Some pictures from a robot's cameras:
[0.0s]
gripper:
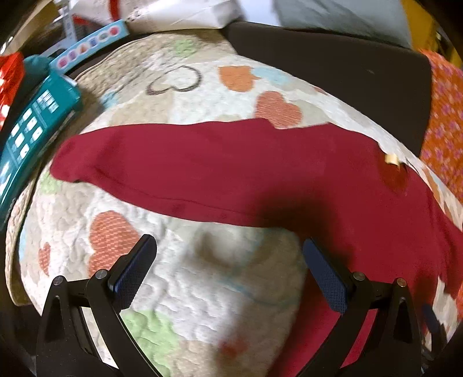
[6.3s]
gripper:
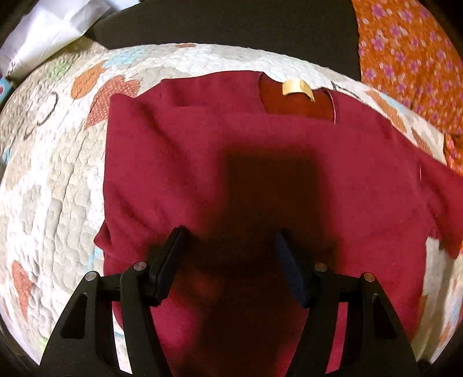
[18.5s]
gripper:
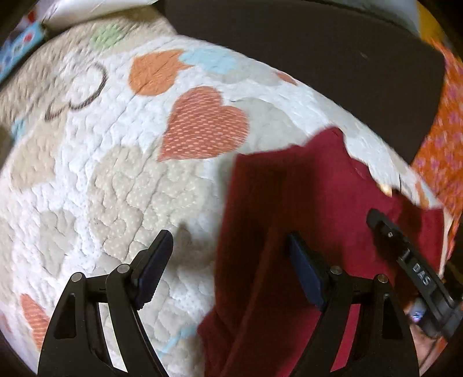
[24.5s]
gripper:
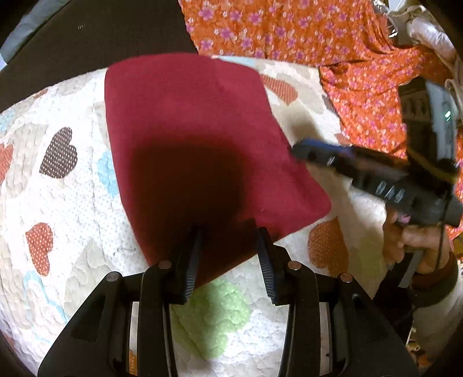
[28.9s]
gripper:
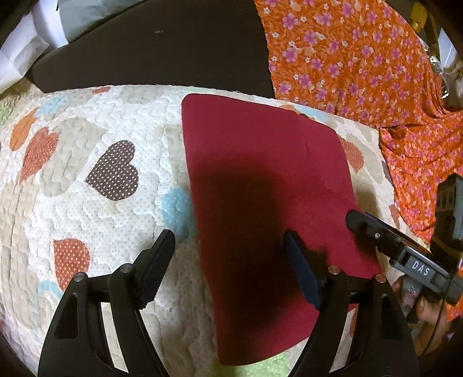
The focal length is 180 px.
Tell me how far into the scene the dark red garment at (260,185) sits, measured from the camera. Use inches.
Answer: 5.7 inches
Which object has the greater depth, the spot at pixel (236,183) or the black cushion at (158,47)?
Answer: the black cushion at (158,47)
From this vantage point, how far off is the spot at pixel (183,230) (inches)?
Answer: 6.4 inches
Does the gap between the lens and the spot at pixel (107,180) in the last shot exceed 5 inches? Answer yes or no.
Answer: yes
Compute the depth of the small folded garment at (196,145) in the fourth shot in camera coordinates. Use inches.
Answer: 6.1 inches
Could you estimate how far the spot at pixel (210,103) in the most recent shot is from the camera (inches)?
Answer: 6.9 inches
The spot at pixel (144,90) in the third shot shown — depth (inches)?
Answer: 6.6 inches
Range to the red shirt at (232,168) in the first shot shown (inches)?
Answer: 7.8 inches
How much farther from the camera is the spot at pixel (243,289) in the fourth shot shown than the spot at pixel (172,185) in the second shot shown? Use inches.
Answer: 1.3 inches
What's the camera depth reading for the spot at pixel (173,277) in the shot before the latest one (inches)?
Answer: 2.8 inches
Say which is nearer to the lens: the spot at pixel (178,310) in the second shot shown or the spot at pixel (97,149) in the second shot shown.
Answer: the spot at pixel (178,310) in the second shot shown
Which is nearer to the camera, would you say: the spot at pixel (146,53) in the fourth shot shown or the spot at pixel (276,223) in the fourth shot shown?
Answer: the spot at pixel (276,223) in the fourth shot shown
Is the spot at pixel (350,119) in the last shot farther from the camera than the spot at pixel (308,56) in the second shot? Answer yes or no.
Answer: yes
